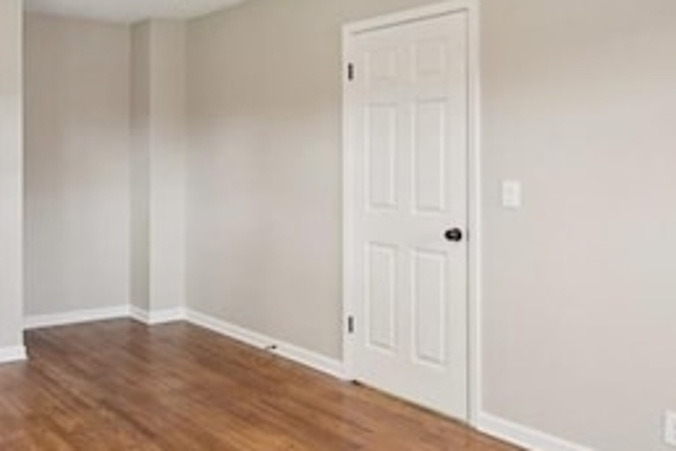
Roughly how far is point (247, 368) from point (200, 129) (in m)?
1.93

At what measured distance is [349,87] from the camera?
171 inches

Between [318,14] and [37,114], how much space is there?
2313 mm

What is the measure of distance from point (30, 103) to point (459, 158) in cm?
324

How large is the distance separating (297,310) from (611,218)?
2136mm

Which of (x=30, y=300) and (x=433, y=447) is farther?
(x=30, y=300)

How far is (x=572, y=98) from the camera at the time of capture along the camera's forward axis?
134 inches

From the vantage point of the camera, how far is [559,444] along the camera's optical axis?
3.56 metres

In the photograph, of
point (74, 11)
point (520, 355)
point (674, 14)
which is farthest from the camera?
point (74, 11)

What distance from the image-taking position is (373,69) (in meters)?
4.21

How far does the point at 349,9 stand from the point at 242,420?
7.88 ft

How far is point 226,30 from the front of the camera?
521cm

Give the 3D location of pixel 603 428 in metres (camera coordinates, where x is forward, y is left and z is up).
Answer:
(3.42, -1.03, -0.81)

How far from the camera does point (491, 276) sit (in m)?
3.76

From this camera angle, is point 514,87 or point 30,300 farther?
point 30,300

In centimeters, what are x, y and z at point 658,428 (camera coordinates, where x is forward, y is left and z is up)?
(327, -118, -76)

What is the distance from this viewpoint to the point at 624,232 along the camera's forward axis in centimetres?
330

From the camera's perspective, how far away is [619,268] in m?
3.33

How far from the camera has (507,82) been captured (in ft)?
11.9

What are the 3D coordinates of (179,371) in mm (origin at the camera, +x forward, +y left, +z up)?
(4443, 997, -890)

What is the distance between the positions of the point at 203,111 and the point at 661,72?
3272 millimetres

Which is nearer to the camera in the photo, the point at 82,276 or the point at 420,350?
the point at 420,350

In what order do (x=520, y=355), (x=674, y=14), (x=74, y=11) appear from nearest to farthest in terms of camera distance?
(x=674, y=14), (x=520, y=355), (x=74, y=11)
